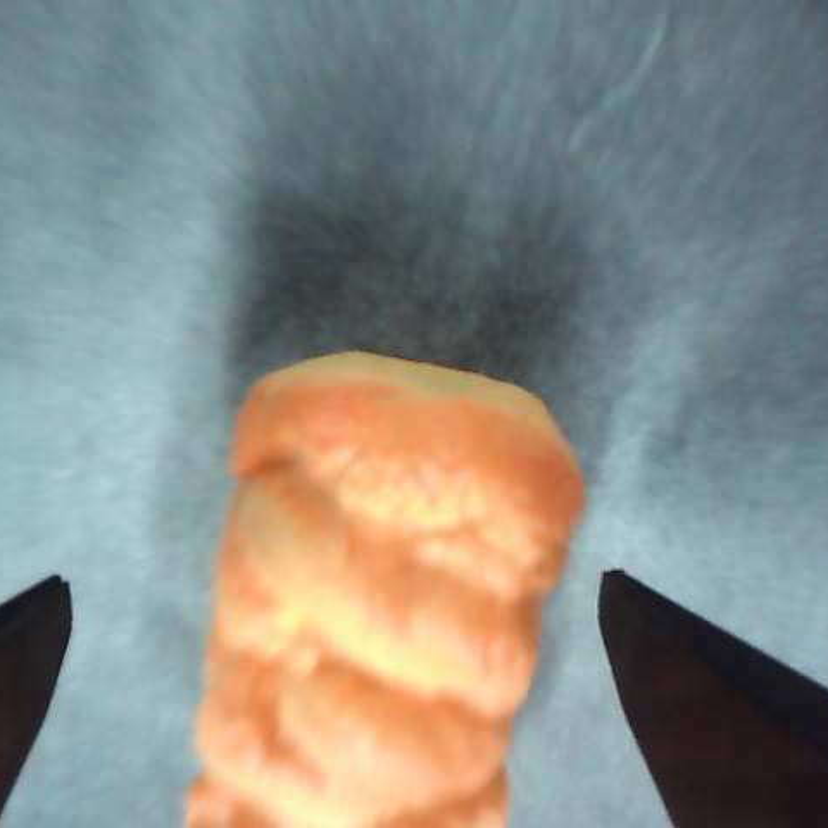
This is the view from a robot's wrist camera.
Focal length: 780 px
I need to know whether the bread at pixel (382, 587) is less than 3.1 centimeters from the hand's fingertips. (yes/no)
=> yes
